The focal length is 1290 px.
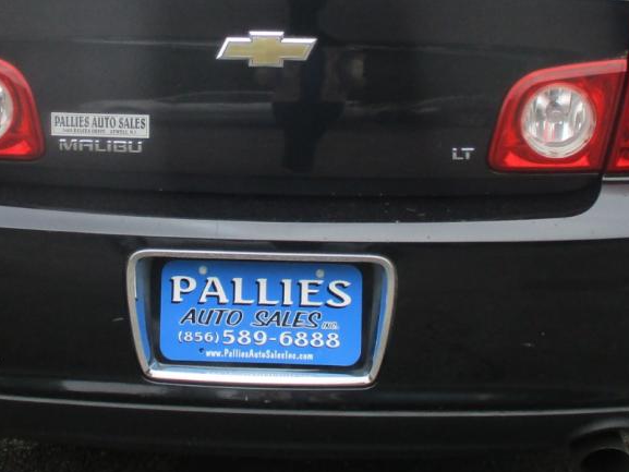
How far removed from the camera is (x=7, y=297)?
214 centimetres

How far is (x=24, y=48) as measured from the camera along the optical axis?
2106 mm

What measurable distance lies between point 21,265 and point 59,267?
0.21 feet

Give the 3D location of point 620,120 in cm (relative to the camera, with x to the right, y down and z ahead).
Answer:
(51, -19, 217)

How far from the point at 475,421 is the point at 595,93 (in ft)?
1.91

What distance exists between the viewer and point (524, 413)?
2208 mm

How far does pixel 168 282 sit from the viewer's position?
7.00 ft

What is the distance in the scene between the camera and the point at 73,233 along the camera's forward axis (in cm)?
210

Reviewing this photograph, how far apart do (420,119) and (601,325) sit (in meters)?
0.45

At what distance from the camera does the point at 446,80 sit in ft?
6.95

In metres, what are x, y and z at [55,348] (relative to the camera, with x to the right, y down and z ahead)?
(-0.43, 0.19, 2.16)

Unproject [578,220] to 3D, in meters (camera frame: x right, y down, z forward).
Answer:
(0.43, -0.03, 2.14)

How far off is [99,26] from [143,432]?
687 mm

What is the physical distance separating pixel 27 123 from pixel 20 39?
0.14m

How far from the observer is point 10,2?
6.89 feet

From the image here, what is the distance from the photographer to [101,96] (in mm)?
2111

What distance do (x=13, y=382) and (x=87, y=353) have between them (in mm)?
149

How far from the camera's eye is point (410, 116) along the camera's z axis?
212cm
